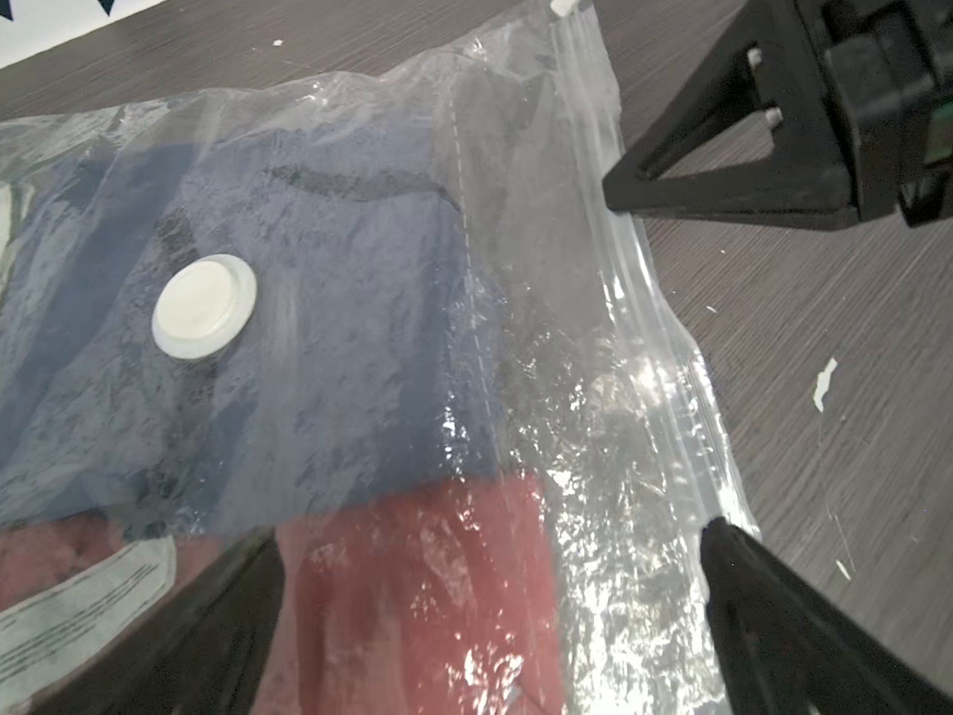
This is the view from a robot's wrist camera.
(1) How would you describe where the red garment at x=387, y=644 is, relative to the fingers, on all three gripper axes? In inches, please.
Solution: 1.5 to the left; 4.2 down; 1.5 forward
